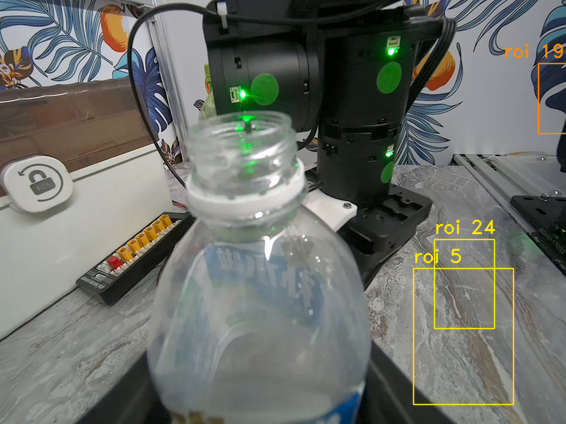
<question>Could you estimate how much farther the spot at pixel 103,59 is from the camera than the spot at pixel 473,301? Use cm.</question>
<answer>24.5</answer>
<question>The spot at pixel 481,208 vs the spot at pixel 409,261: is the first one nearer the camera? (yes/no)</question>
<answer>No</answer>
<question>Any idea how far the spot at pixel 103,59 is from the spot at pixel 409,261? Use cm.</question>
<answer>70.7</answer>
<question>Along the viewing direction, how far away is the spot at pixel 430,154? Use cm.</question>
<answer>58.6</answer>
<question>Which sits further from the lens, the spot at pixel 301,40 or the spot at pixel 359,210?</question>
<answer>spot at pixel 359,210</answer>
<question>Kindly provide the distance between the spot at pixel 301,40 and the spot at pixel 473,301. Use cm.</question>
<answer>27.3</answer>
